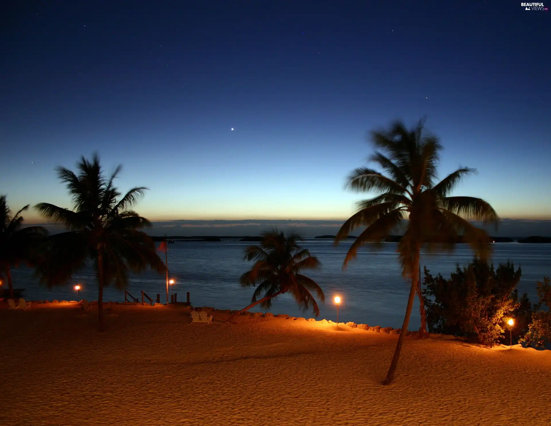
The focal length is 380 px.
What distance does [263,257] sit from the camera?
55.7 feet

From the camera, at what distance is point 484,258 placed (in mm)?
7898

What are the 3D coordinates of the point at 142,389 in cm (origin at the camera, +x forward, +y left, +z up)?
(764, 268, -356)

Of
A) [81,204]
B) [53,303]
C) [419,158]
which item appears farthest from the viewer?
[53,303]

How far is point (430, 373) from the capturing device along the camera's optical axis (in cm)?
883

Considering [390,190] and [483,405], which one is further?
[390,190]

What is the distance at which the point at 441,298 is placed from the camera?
1520cm

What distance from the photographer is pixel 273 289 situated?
693 inches

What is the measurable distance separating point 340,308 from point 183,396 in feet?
95.3

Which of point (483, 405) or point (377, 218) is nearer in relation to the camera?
point (483, 405)

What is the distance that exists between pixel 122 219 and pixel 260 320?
6.72 meters

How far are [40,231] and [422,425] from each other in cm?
2041

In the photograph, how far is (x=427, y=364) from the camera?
952 centimetres

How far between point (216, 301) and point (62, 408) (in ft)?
104

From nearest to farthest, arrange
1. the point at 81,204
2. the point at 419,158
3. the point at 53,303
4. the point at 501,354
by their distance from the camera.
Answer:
the point at 419,158
the point at 501,354
the point at 81,204
the point at 53,303

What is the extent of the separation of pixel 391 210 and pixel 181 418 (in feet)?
20.2

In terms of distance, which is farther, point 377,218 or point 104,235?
point 104,235

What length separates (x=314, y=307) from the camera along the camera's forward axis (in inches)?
717

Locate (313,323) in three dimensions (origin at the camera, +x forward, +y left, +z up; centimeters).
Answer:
(1504, -151, -437)

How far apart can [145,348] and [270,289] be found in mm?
7538

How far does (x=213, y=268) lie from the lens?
6938 centimetres

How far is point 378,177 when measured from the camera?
8883 millimetres

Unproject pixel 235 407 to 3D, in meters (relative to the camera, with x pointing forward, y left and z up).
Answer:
(6.82, 0.72, -3.50)
